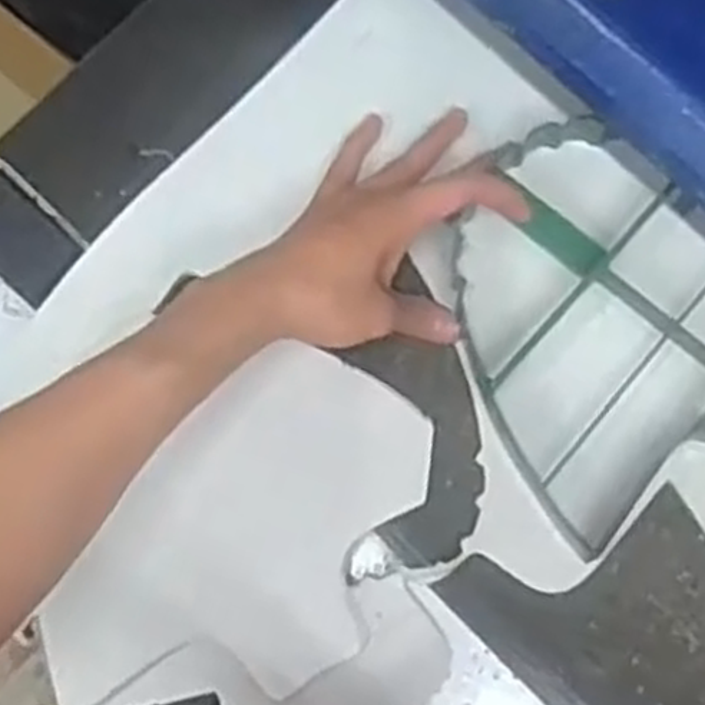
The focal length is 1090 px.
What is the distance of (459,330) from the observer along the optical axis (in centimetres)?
58.8

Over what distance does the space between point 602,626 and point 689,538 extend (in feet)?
0.216

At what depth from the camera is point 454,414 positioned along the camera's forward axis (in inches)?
23.27

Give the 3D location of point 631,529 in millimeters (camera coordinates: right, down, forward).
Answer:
(148, 94, 575)

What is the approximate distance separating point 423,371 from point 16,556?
0.248 m

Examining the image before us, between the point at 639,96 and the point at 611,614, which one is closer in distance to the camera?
the point at 639,96

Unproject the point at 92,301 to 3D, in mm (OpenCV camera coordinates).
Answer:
(-148, -29, 625)

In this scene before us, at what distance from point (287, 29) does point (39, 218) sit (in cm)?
18.3

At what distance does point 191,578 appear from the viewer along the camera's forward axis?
579 millimetres

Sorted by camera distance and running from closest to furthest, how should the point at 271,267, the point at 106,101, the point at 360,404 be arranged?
the point at 271,267, the point at 360,404, the point at 106,101

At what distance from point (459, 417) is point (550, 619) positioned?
0.118m

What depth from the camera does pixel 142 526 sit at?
1.919 ft

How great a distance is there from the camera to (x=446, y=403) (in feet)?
1.944

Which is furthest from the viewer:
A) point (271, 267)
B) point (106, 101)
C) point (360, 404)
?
point (106, 101)

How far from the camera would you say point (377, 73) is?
2.079 feet

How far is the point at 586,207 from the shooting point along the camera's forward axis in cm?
60.8

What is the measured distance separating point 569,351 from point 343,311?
5.15 inches

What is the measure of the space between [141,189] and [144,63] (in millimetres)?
80

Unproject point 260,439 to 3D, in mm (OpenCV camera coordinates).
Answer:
(-50, 47, 588)

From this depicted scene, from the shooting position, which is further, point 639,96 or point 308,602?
point 308,602

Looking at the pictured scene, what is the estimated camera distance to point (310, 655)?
0.566 m

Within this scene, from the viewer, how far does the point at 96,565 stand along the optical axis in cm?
58.1
